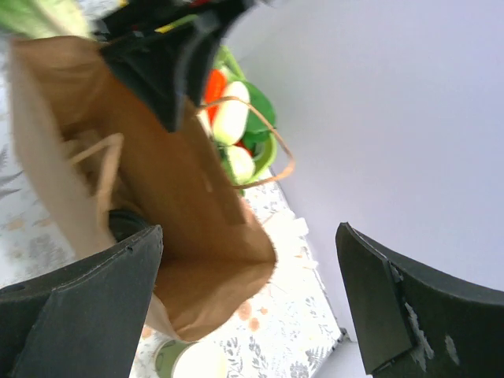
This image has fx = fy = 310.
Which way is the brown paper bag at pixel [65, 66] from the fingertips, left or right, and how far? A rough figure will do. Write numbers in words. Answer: Six inches to the left.
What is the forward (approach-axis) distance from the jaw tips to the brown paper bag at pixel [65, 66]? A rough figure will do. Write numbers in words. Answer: Six inches.
